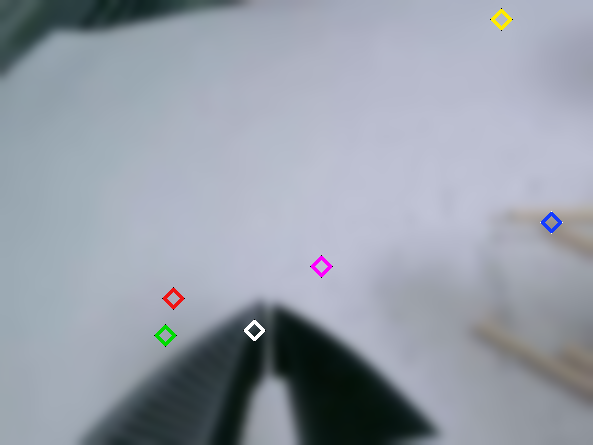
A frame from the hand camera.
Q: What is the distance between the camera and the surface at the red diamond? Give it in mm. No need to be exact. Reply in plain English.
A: Close to 252 mm.
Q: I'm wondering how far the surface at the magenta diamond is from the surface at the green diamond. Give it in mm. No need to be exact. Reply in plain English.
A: ~91 mm
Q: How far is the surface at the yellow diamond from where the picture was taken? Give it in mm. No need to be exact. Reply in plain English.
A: I'd say 312 mm.
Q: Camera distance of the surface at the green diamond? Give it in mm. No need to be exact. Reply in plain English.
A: Somewhere near 240 mm.
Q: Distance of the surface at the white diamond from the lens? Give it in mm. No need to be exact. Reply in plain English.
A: Its depth is about 118 mm.
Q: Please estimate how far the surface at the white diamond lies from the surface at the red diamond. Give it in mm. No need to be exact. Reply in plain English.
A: The distance is about 146 mm.
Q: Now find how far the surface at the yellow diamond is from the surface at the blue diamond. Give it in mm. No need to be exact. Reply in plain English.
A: It's about 166 mm.
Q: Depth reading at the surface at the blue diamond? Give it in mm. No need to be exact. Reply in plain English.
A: Depth: 220 mm.
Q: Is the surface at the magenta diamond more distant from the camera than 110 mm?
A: yes
